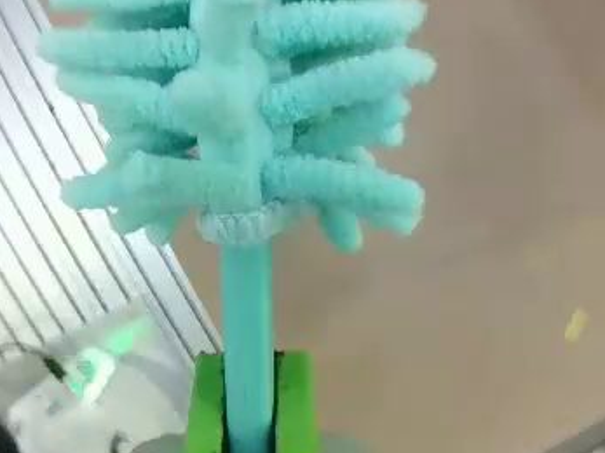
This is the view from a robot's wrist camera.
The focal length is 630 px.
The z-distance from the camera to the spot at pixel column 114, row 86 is 101 mm.
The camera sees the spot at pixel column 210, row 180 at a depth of 99 mm.
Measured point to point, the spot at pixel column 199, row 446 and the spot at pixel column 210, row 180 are 50 mm apart.
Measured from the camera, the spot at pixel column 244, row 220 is 104 mm away.
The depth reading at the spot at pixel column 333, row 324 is 547 mm.
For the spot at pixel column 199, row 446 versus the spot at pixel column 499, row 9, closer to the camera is the spot at pixel column 199, row 446.
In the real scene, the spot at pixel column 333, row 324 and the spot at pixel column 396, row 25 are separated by 463 mm, point to point.
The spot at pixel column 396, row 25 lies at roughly 100 mm from the camera.
